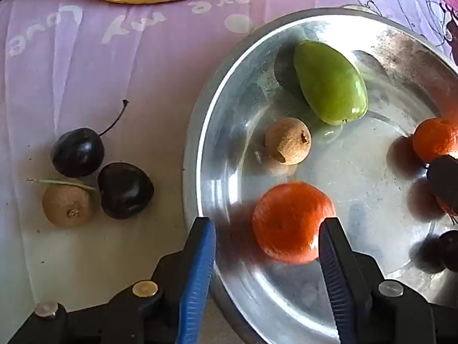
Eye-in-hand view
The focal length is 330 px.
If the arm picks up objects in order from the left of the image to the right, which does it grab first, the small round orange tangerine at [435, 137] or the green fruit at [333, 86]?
The green fruit.

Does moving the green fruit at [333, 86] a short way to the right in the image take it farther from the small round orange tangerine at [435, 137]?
No.

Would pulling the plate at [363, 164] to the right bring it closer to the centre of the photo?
No.

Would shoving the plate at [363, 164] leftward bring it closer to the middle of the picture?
Yes.

